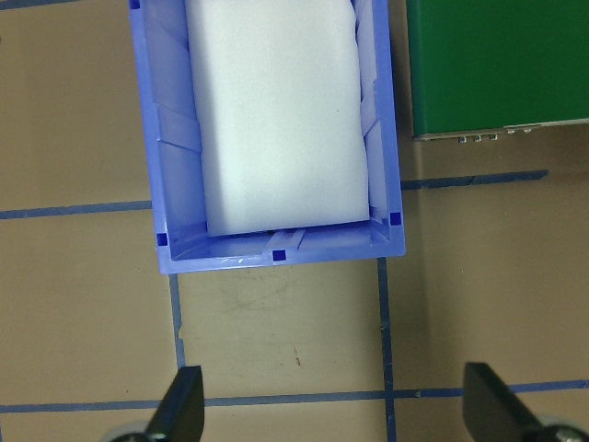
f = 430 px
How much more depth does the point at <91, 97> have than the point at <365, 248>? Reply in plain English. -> The gap is 5.8 inches.
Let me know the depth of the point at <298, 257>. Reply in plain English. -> I'd estimate 13.3 inches.
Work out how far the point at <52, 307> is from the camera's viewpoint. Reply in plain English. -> Somewhere near 19.9 inches.
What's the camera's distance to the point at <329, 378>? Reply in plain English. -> I'd say 19.2 inches.
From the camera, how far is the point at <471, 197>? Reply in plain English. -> The point at <471, 197> sits about 18.1 inches away.
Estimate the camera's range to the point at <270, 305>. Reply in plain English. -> Approximately 19.1 inches.
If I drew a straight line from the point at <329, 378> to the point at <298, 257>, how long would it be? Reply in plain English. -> Roughly 8.5 inches in a straight line.
